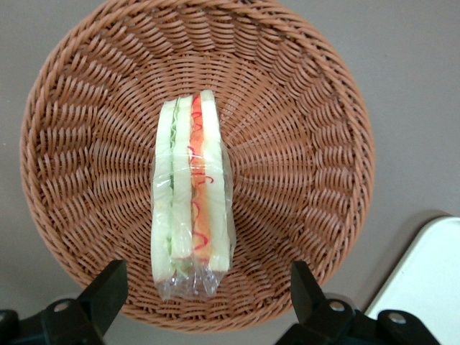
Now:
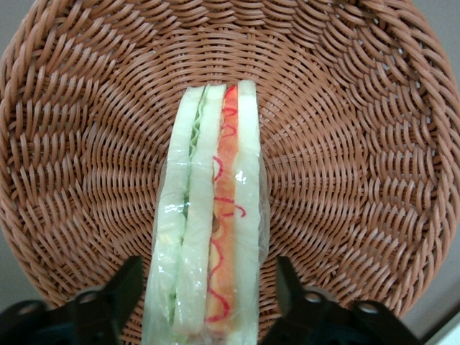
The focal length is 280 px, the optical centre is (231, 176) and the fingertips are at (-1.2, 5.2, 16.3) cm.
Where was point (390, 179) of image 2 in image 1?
[327, 148]
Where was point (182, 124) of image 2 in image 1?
[163, 128]
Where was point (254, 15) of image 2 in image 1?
[206, 42]
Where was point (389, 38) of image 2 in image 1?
[298, 46]
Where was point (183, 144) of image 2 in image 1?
[165, 141]
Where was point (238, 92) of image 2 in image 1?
[201, 99]
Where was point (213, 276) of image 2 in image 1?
[195, 223]
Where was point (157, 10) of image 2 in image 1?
[134, 49]
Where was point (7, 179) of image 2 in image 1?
[38, 188]
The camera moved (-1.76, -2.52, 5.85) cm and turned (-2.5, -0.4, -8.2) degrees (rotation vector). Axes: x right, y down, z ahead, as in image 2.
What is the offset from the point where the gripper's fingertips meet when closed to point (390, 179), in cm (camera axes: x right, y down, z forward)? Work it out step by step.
Same point in image 1: (327, 148)
Lens distortion: small
Corrected for the turn = (327, 148) rotated by (2.5, 0.4, 8.2) degrees = (334, 150)
Parallax in x = 334 − 390 = -56 px
Pixels from centre = 334 − 231 = 103 px
Depth = (focal length × move right − pixels from centre × move ahead) ÷ parallax = (280 × (-1.76) − 103 × 5.85) ÷ (-56) = (-492.8 − 602.55) ÷ (-56) = -1095.35 ÷ (-56) = 19.6 cm
Right of the camera = (x − centre x) × depth ÷ focal length = (390 − 231) × 19.6 ÷ 280 = 11.1 cm
Down from the camera = (y − centre y) × depth ÷ focal length = (179 − 176) × 19.6 ÷ 280 = 0.2 cm
Offset = (right, down, depth) − fingertips = (11.1, 0.2, 19.6) − (-1.2, 5.2, 16.3) = (12.3, -5.0, 3.3) cm
Between the fingers? no
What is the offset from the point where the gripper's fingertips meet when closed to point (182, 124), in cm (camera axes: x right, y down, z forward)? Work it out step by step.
Same point in image 1: (163, 128)
Lens distortion: small
Corrected for the turn = (163, 128) rotated by (2.5, 0.4, 8.2) degrees = (173, 106)
Parallax in y = 106 − 124 = -18 px
Pixels from centre = 106 − 176 = -70 px
Depth = (focal length × move down − pixels from centre × move ahead) ÷ parallax = (280 × (-2.52) − (-70) × 5.85) ÷ (-18) = (-705.6 − (-409.5)) ÷ (-18) = -296.1 ÷ (-18) = 16.5 cm
Right of the camera = (x − centre x) × depth ÷ focal length = (182 − 231) × 16.5 ÷ 280 = -2.9 cm
Down from the camera = (y − centre y) × depth ÷ focal length = (124 − 176) × 16.5 ÷ 280 = -3.1 cm
Offset = (right, down, depth) − fingertips = (-2.9, -3.1, 16.5) − (-1.2, 5.2, 16.3) = (-1.7, -8.3, 0.2) cm
Between the fingers? no
